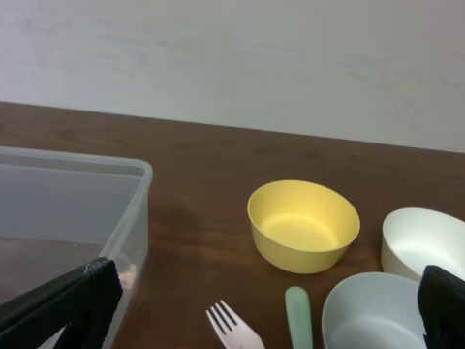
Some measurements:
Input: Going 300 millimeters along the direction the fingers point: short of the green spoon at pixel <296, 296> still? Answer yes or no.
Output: no
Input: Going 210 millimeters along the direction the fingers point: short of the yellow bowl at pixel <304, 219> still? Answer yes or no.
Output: yes
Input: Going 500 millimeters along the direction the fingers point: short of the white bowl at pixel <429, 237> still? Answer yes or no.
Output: no
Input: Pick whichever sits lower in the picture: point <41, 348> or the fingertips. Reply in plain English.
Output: Point <41, 348> is lower in the picture.
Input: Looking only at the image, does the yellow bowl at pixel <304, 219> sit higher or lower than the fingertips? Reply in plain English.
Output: The yellow bowl at pixel <304, 219> is higher in the image.
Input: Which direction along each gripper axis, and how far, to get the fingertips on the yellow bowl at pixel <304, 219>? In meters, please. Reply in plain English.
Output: Measured from the fingertips in the gripper frame, the yellow bowl at pixel <304, 219> lies 0.048 meters to the right, 0.143 meters down and 0.261 meters forward.
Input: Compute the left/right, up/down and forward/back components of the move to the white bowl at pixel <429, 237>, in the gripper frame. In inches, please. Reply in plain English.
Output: Using the gripper's own axes, the move from the fingertips to the white bowl at pixel <429, 237> is 7.5 inches to the right, 5.8 inches down and 9.0 inches forward.
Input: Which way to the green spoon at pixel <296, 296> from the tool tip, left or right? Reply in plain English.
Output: Horizontally, the green spoon at pixel <296, 296> is offset from the gripper to the right.
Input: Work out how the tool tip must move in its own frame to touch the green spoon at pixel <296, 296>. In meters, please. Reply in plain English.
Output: The TCP reaches the green spoon at pixel <296, 296> after a tool-frame translation of 0.029 meters to the right, 0.153 meters down and 0.146 meters forward.
